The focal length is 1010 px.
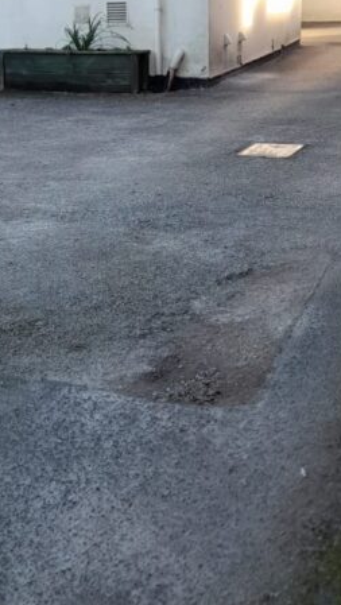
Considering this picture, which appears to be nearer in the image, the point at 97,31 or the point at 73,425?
the point at 73,425

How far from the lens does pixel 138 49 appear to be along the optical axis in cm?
1445

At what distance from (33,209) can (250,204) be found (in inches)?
63.0

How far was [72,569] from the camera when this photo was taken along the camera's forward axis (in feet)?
9.72

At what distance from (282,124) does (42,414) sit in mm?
7886

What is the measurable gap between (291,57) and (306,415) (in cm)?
1571

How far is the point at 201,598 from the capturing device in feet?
9.22

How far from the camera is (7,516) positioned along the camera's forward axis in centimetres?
324

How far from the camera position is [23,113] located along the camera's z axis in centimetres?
1255

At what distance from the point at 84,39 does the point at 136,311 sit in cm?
1022

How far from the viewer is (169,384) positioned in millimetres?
4225

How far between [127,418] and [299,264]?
225 cm

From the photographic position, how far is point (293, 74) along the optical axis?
16.0 m

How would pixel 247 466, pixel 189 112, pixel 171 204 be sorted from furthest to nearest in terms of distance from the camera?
1. pixel 189 112
2. pixel 171 204
3. pixel 247 466

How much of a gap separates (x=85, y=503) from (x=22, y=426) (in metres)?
0.65

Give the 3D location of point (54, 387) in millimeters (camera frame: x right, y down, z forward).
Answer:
(-481, 348, 4209)

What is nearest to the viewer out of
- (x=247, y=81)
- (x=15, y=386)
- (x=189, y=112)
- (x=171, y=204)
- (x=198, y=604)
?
(x=198, y=604)

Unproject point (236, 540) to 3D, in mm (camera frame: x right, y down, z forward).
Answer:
(194, 701, 3065)

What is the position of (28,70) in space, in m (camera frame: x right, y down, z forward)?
(-2.10, -3.43, 14.60)

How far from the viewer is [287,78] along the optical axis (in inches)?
612

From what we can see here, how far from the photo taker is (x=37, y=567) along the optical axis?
2973 millimetres

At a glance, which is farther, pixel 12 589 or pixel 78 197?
pixel 78 197

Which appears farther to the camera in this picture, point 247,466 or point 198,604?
point 247,466
